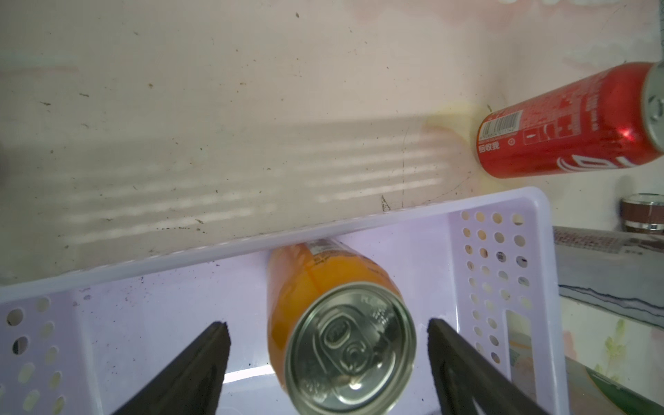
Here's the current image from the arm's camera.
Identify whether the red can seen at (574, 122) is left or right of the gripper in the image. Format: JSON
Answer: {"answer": "right"}
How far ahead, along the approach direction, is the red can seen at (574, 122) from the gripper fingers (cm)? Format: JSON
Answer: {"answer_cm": 10.5}
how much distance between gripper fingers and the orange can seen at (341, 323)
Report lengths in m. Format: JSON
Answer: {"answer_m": 0.010}
